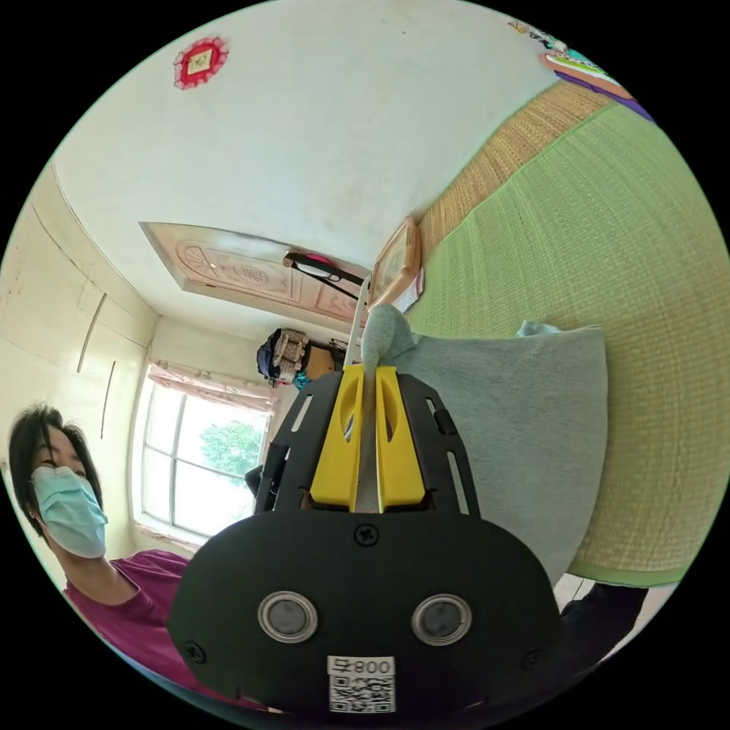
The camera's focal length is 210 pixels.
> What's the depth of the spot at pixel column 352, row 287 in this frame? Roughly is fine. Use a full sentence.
From the lens, the spot at pixel column 352, row 287 is about 4 feet away.
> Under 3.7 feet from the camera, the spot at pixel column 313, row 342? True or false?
false
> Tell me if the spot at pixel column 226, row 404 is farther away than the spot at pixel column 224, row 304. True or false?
true
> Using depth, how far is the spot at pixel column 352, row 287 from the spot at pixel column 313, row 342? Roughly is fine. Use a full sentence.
distance from the spot at pixel column 352, row 287 to the spot at pixel column 313, row 342 is roughly 5 feet
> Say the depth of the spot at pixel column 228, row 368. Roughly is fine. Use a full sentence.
The distance from the camera to the spot at pixel column 228, row 368 is 9 feet.
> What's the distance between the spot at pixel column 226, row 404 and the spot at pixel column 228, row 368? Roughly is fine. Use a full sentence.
The straight-line distance between the spot at pixel column 226, row 404 and the spot at pixel column 228, row 368 is 2 feet.
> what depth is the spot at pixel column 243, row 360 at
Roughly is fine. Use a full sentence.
The spot at pixel column 243, row 360 sits 9 feet from the camera.
